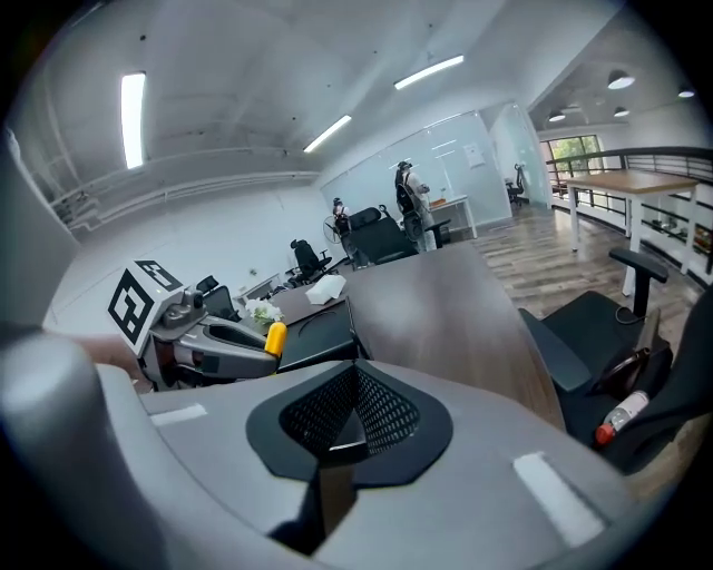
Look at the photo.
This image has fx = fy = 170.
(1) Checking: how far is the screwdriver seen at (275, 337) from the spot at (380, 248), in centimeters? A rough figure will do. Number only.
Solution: 134
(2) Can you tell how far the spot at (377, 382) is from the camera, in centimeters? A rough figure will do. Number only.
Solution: 8
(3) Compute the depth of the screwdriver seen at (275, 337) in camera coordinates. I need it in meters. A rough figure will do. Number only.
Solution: 0.17
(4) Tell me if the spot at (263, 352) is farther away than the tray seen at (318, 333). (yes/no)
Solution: No
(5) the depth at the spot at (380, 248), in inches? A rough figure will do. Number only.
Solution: 56
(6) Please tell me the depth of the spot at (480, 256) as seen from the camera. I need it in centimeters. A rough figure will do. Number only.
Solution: 41
